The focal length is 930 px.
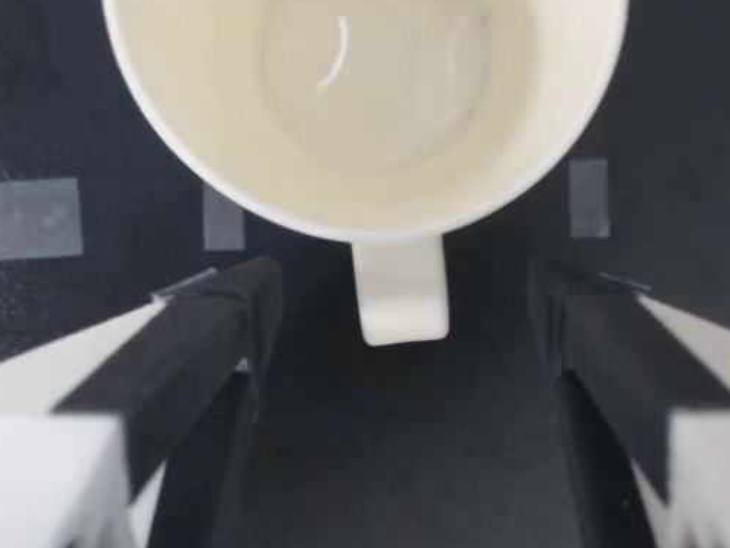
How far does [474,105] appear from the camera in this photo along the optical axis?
21.9cm

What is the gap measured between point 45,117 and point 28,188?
18 mm

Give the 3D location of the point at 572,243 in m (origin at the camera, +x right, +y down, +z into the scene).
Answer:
(0.051, -0.007, 0.226)

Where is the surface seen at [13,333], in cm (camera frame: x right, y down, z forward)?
(-8.7, 1.5, 23.1)

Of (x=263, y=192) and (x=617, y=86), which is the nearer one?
(x=263, y=192)

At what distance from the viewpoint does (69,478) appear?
63 mm

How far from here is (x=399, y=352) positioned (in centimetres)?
23.0

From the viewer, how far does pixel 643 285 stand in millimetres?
226

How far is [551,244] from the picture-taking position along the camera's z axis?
0.741 ft

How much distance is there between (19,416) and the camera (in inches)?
2.75

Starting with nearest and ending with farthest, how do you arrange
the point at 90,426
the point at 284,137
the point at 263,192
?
the point at 90,426
the point at 263,192
the point at 284,137

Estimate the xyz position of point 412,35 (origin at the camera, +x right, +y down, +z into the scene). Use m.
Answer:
(0.011, -0.057, 0.220)

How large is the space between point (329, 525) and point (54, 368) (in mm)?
164

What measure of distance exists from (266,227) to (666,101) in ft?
0.33

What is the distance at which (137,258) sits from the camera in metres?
0.23

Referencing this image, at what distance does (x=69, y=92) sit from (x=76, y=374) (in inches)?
6.37

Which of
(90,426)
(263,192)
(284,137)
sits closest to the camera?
(90,426)

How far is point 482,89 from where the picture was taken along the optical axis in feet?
0.72

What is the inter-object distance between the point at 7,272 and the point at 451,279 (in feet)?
0.36

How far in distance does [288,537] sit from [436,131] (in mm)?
108

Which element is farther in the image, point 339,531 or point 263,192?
point 339,531

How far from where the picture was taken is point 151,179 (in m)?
0.23
